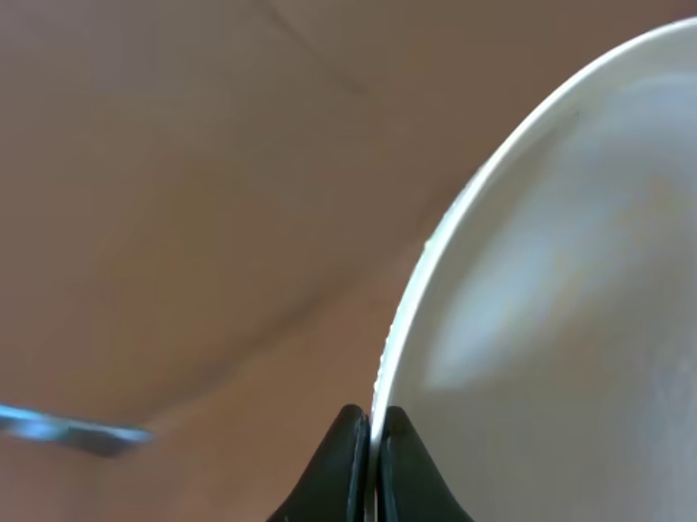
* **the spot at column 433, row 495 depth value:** 6.0 cm
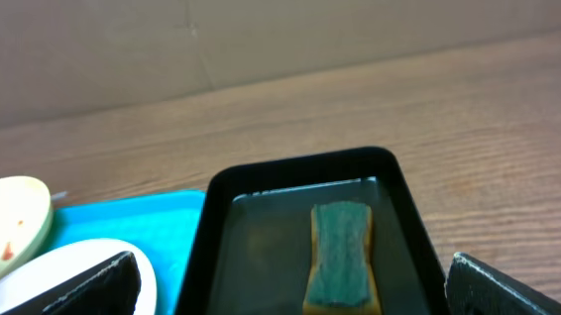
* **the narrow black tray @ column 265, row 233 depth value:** 31.5 cm
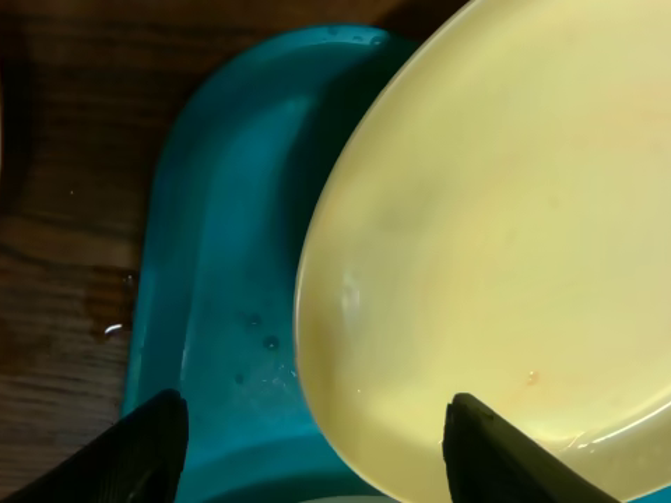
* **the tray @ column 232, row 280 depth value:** 13.7 cm
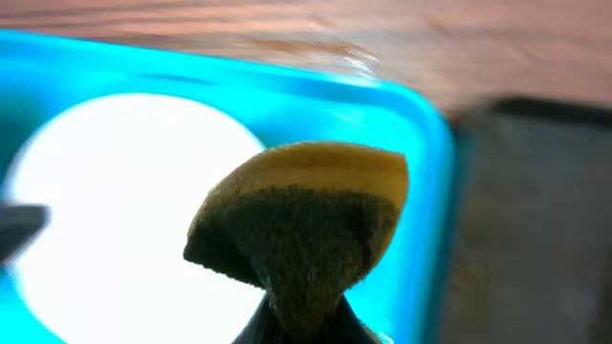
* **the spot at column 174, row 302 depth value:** 22.7 cm
